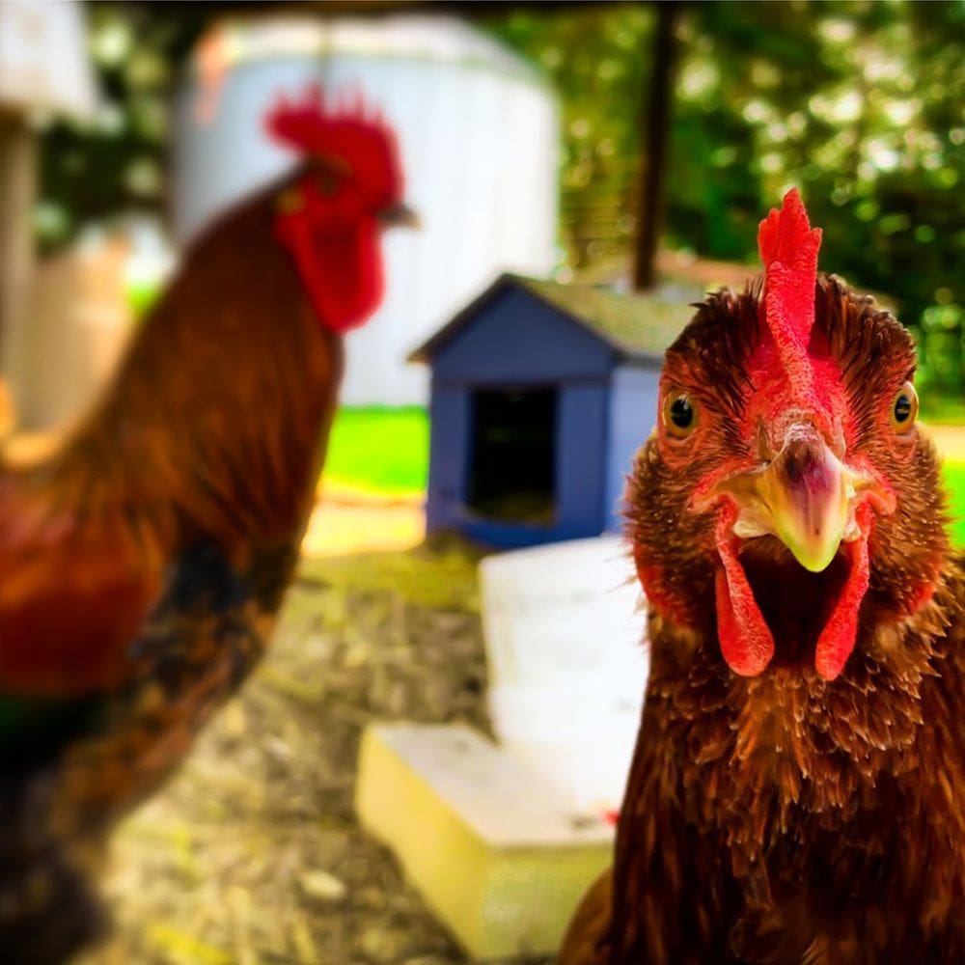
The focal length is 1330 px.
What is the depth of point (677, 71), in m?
3.604
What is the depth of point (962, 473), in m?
2.856
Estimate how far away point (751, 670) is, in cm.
263.6
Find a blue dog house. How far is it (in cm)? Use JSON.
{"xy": [541, 408], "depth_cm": 353.4}
